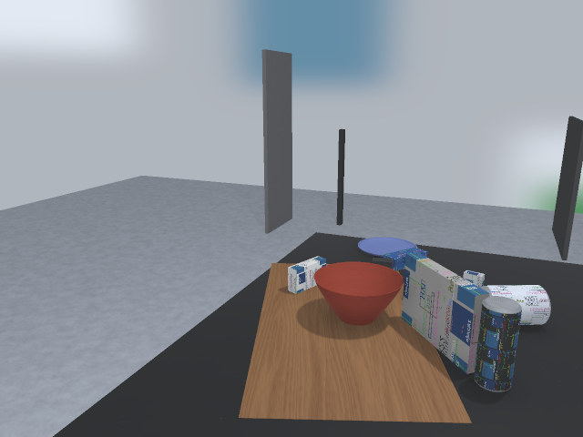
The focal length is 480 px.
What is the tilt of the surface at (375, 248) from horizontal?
3 degrees
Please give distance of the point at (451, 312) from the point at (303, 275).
0.358 meters
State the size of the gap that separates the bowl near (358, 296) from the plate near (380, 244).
0.258 meters
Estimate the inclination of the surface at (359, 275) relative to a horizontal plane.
61 degrees
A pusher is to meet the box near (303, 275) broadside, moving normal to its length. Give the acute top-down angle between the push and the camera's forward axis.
46 degrees
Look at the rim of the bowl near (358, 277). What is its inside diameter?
0.168 meters
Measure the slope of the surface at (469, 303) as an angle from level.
90 degrees
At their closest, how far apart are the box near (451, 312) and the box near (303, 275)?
0.225 meters
